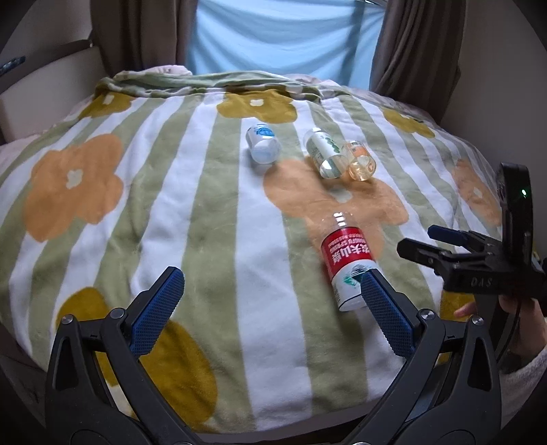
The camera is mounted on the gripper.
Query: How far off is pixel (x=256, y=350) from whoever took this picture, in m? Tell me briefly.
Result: Pixel (x=256, y=350) has a depth from the camera of 0.189 m.
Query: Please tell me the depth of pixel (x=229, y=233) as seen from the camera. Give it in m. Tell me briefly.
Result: In camera coordinates, pixel (x=229, y=233) has a depth of 0.292 m.
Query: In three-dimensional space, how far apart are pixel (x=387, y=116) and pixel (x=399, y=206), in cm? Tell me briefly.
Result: From pixel (x=387, y=116) to pixel (x=399, y=206) it is 42.0 cm.
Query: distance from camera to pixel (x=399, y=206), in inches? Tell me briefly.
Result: Pixel (x=399, y=206) lies at roughly 14.4 in from the camera.
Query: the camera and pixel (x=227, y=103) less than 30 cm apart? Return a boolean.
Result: False
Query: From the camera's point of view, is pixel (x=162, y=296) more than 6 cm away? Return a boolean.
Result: True
